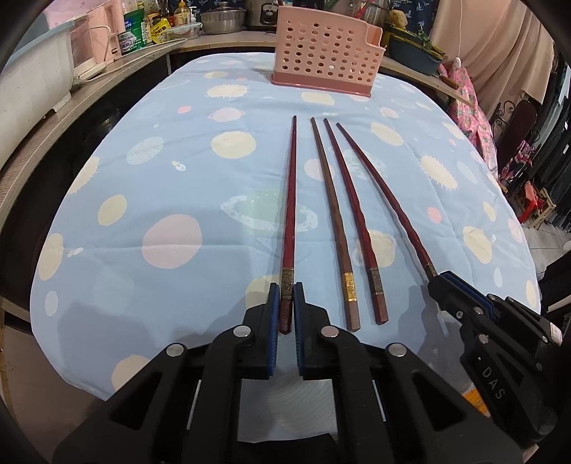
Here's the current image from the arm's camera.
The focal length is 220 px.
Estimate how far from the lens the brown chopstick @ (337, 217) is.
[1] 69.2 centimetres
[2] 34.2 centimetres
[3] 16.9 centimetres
[3]
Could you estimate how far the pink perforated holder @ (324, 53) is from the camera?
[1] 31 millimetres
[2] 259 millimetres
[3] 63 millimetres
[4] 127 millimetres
[2]
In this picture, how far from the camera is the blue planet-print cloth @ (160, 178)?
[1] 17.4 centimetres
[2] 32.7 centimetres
[1]
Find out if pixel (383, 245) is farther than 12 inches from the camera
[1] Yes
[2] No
[2]
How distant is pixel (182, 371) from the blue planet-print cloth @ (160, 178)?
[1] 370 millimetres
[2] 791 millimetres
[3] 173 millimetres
[3]
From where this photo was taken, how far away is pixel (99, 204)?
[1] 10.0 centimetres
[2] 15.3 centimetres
[2]
